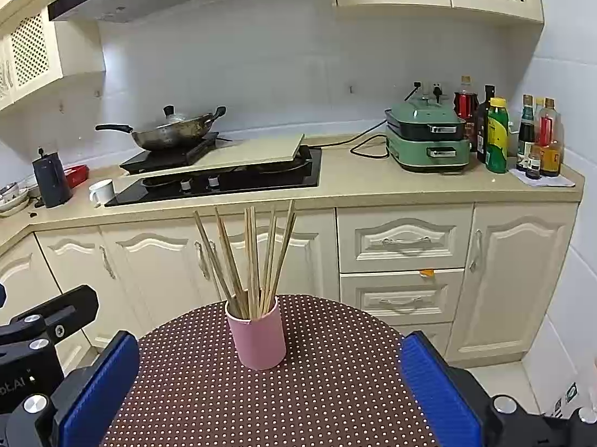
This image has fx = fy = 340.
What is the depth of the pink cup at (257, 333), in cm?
49.3
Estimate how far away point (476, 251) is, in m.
0.855
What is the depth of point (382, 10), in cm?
87.4
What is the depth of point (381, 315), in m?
1.031
